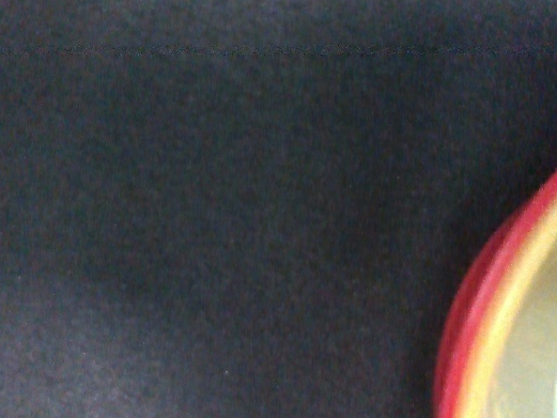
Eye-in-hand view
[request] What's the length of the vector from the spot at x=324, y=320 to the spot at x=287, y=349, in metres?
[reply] 0.009 metres.
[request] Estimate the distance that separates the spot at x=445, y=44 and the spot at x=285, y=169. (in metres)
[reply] 0.039 metres.
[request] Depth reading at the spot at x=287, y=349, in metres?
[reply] 0.126 metres.
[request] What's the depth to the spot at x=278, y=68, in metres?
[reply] 0.126 metres.
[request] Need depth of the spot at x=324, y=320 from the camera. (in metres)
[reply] 0.126 metres.
